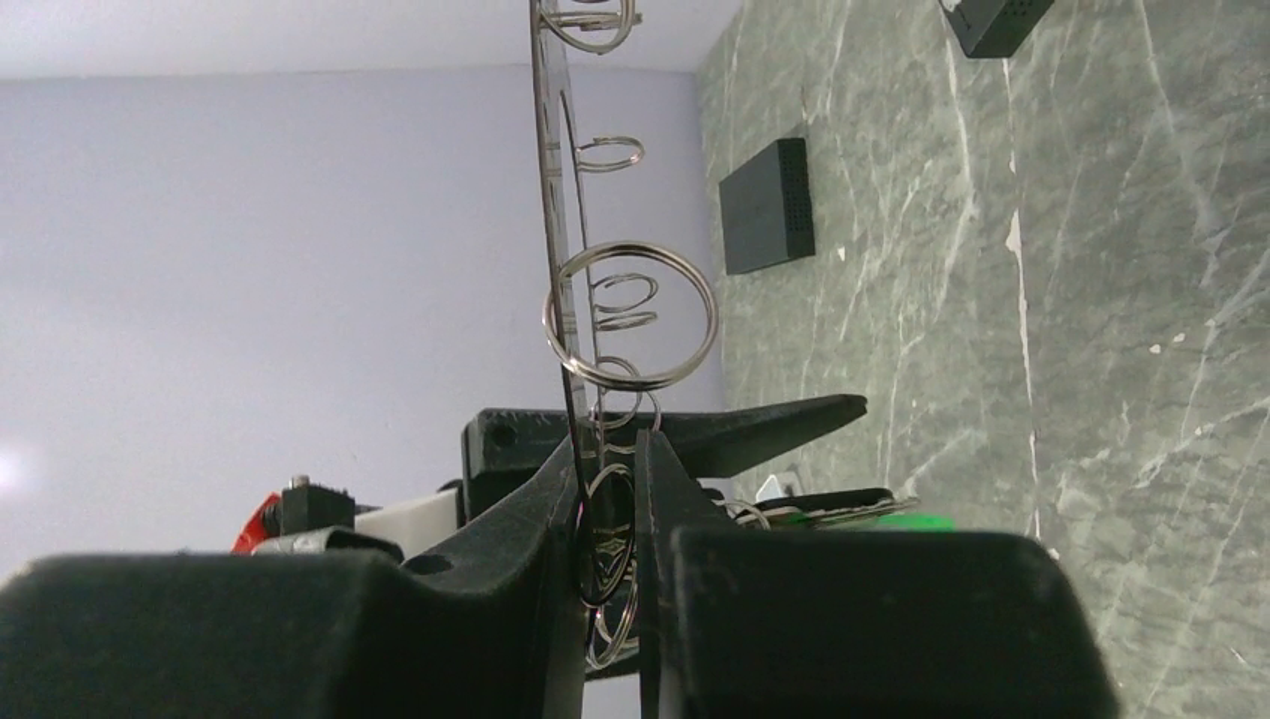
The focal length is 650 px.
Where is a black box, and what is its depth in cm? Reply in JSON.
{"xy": [764, 190], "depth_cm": 57.6}
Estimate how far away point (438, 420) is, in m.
0.776
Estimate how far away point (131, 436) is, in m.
0.704
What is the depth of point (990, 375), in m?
0.361
